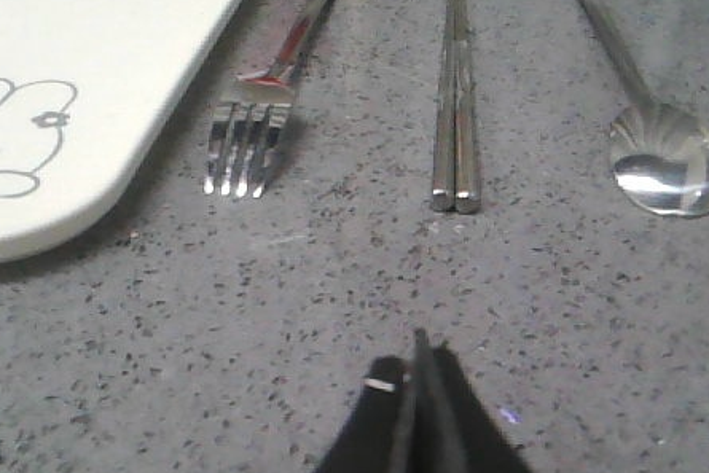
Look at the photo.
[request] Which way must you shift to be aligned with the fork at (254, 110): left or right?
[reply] The fork at (254, 110)? left.
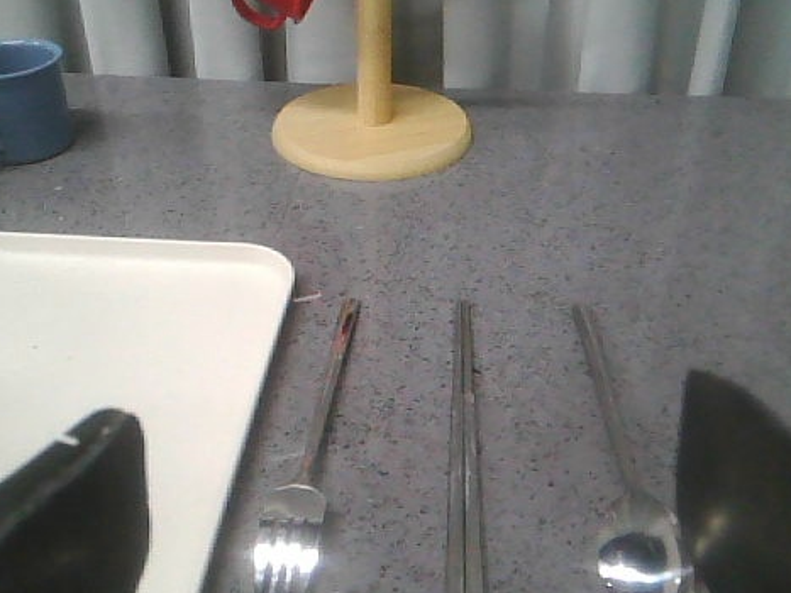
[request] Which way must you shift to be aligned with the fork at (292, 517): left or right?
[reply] The fork at (292, 517)? left.
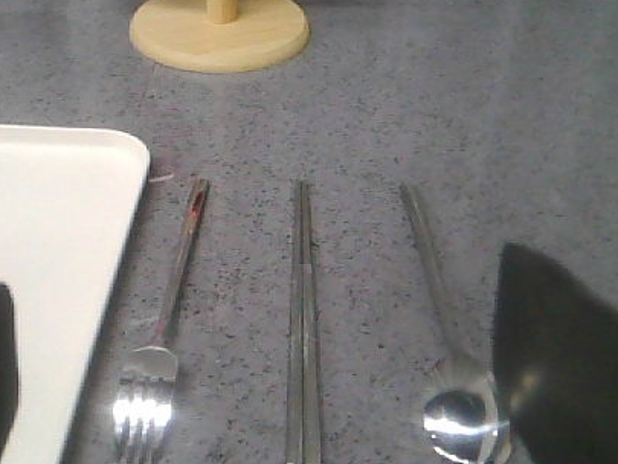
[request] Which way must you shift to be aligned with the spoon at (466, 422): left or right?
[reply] The spoon at (466, 422)? right.
